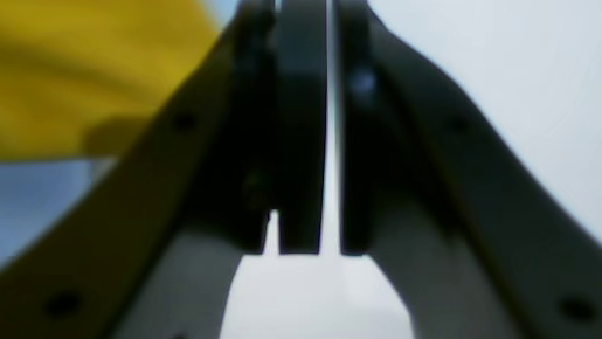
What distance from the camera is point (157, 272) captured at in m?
0.065

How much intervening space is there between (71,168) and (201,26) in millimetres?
49

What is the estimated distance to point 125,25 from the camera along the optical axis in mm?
159

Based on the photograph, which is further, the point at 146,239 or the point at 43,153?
the point at 43,153

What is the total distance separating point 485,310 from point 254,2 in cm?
6.1

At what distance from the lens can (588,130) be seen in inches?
8.10

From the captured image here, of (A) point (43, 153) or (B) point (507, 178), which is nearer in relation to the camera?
(B) point (507, 178)

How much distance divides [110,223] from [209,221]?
0.050ft

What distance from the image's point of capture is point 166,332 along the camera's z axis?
0.071 m

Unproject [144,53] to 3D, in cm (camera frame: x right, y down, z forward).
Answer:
(-4.0, -3.0, 16.2)

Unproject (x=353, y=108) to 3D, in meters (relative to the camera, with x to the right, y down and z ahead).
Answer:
(0.007, -0.009, 0.089)

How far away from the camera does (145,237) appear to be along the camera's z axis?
67 millimetres

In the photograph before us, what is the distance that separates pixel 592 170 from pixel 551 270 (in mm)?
163

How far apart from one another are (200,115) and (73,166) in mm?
95

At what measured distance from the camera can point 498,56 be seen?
7.55 inches

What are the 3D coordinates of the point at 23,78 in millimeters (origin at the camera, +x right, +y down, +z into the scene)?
(-68, -23, 158)

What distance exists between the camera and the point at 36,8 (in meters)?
0.152

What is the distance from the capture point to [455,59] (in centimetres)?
18.8

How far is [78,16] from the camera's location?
15.6 centimetres
